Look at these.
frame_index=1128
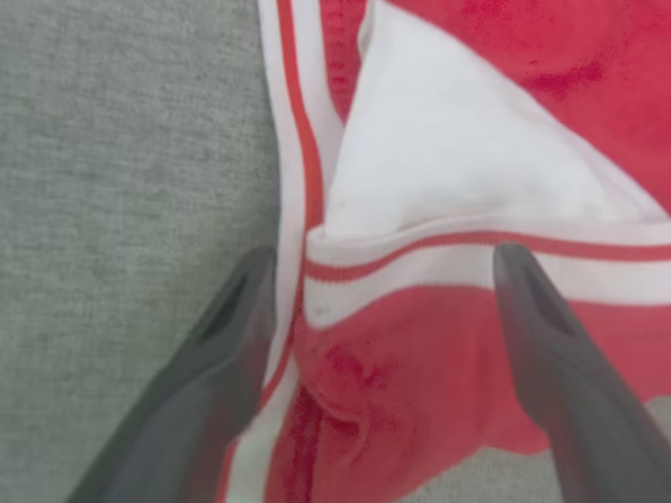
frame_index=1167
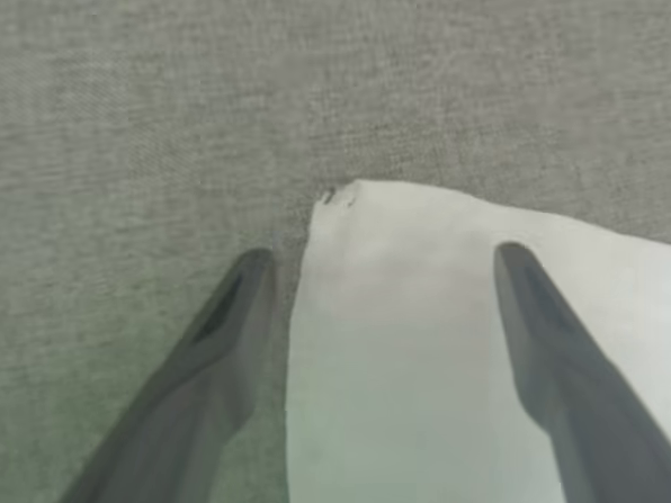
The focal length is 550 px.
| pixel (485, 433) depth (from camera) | 4.7 inches |
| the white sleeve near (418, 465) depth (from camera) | 4.7 inches |
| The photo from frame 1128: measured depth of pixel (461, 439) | 5.8 inches |
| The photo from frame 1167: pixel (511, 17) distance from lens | 5.0 inches |
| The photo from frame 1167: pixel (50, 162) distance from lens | 4.8 inches |
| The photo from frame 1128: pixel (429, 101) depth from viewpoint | 5.4 inches |
